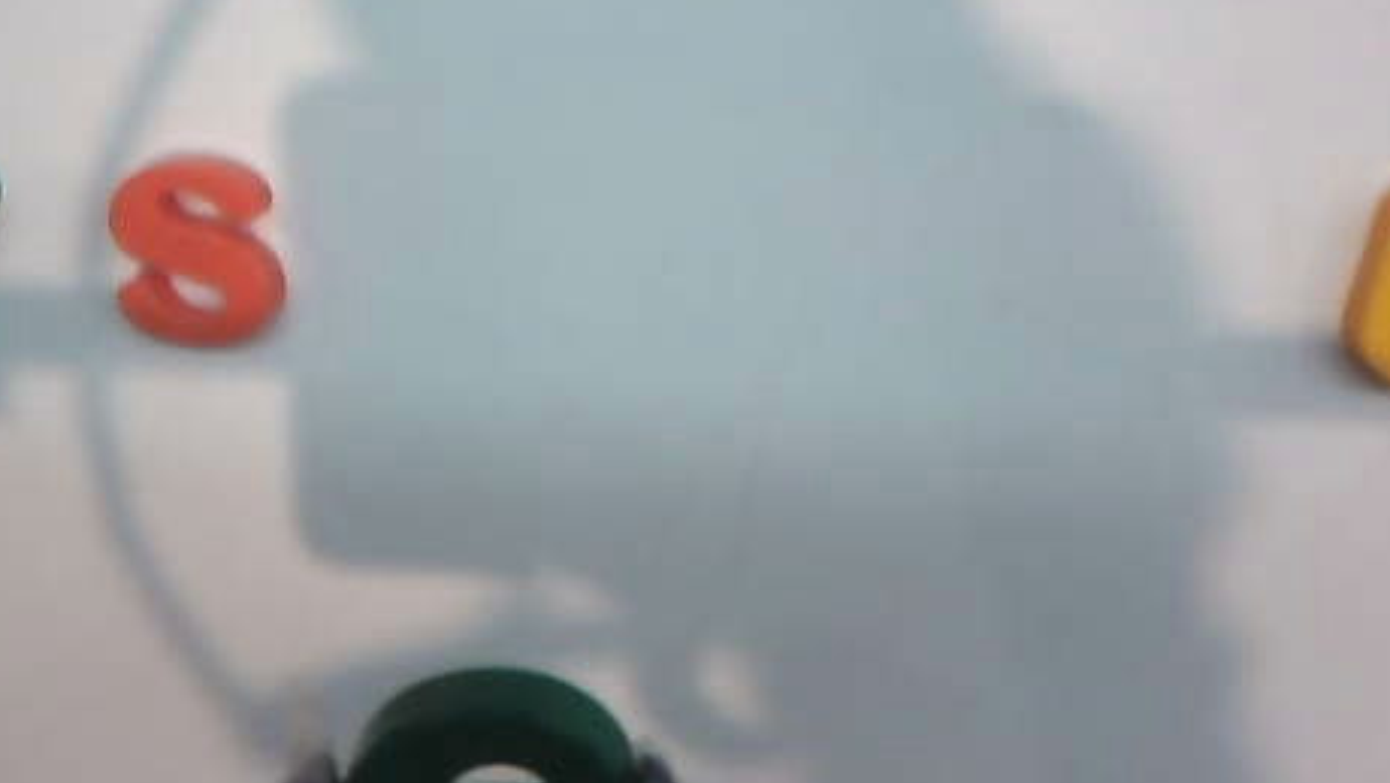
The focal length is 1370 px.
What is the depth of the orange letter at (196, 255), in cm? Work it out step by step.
Real span ~ 2.3 cm
Edge pixels: (185, 159), (208, 345)
Span in the image = sqrt((208 - 185)**2 + (345 - 159)**2) = 187 px
Distance from the camera = focal length * real span / span in the image = 1370 * 2.3 / 187 = 16.9 cm
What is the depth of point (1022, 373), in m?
0.17
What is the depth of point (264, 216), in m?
0.17
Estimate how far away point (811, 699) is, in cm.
18.2
